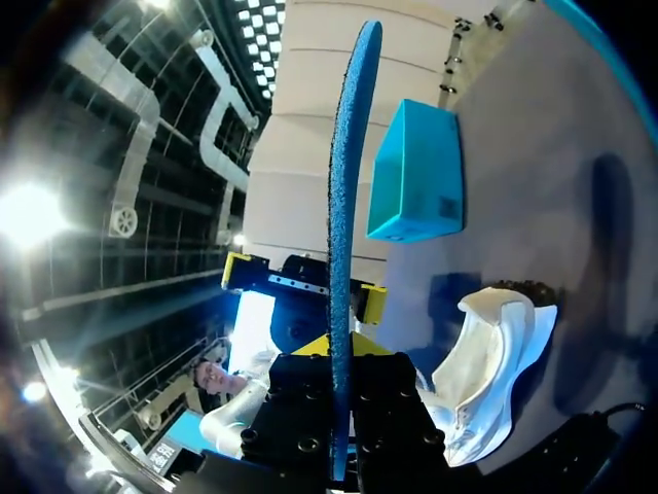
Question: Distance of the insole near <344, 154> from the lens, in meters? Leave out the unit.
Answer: 0.059

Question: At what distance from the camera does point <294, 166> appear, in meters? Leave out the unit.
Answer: 1.786

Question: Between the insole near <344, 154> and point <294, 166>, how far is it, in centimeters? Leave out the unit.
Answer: 193.0

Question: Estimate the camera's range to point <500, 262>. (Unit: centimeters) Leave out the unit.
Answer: 27.2

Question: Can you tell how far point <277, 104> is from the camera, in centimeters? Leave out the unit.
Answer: 184.1

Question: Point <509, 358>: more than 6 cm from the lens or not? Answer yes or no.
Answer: Yes

